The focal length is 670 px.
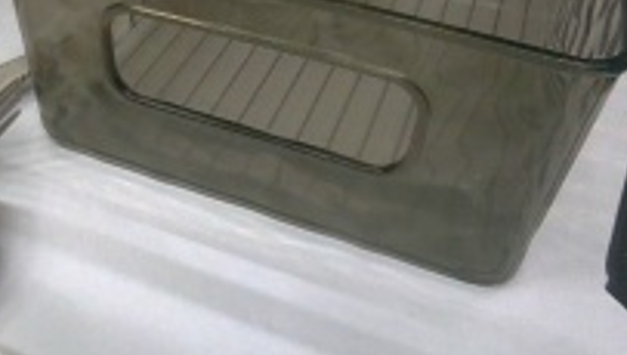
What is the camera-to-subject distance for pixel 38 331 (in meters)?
0.168

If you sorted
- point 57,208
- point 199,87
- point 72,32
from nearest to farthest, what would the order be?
point 72,32
point 57,208
point 199,87

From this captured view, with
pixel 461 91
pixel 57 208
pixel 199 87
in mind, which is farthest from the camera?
pixel 199 87

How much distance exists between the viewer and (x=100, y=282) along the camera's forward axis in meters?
0.180

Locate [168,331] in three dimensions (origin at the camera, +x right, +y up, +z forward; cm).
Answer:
(-3.7, -3.9, 17.2)

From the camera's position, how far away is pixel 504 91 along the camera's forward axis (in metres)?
0.145

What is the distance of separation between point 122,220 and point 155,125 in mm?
30

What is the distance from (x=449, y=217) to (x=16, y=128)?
5.60 inches

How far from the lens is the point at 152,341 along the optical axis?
170 mm

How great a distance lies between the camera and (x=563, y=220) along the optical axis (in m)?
0.211

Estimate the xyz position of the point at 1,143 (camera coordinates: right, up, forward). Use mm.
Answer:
(-104, 11, 211)

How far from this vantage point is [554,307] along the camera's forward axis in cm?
19.0

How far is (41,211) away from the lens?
194 millimetres

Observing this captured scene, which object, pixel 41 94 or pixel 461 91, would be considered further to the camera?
pixel 41 94

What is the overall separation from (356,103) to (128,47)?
88 millimetres

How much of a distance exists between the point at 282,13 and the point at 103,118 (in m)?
0.076

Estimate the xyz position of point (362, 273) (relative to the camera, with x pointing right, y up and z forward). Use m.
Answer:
(0.013, -0.026, 0.191)

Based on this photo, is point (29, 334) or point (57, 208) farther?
point (57, 208)

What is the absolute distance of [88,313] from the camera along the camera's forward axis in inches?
6.82

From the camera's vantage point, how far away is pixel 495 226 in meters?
0.174

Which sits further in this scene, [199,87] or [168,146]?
[199,87]

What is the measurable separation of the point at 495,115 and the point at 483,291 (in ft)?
0.194

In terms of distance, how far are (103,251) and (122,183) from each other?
26 millimetres
